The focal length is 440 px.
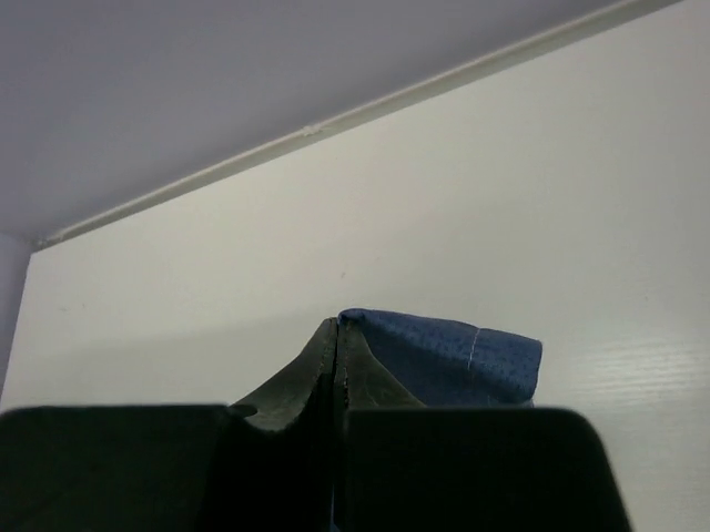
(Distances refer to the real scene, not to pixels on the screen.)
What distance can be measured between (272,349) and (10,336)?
590mm

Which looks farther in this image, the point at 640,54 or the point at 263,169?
the point at 263,169

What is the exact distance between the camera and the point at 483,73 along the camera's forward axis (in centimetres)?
49.8

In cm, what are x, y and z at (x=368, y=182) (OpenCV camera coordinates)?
(1.4, -10.1, 51.2)

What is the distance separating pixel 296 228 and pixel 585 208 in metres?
0.314

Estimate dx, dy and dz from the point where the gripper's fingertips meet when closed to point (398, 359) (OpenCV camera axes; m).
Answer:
(0.019, 0.012, 0.001)

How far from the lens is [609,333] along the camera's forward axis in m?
0.359

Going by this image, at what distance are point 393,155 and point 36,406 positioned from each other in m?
0.642

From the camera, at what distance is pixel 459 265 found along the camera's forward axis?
43.0cm

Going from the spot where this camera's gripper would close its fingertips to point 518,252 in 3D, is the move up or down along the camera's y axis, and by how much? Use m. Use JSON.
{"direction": "up", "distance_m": 0.035}

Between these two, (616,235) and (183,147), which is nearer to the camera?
(616,235)

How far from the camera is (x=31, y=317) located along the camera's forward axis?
734 millimetres

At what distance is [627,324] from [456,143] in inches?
9.72

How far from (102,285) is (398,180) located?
49.3 cm

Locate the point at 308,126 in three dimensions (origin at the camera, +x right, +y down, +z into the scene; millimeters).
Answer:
(-65, -192, 589)

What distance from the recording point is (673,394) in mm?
328

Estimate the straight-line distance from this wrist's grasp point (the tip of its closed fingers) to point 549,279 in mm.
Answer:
301

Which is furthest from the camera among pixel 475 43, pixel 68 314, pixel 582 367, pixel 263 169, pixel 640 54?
pixel 68 314

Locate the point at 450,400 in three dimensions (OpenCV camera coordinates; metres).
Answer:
(0.032, 0.045, 0.151)

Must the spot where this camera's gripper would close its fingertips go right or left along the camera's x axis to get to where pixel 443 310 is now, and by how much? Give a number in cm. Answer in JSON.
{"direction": "right", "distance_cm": 8.8}

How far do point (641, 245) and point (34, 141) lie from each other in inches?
27.78

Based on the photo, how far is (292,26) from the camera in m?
0.446

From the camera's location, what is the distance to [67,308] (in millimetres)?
697

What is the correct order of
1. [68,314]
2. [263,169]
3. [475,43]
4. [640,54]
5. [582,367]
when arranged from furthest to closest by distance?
1. [68,314]
2. [263,169]
3. [475,43]
4. [640,54]
5. [582,367]

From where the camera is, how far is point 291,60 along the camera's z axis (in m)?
0.486

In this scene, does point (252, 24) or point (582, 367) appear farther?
point (252, 24)

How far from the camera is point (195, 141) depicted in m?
0.597
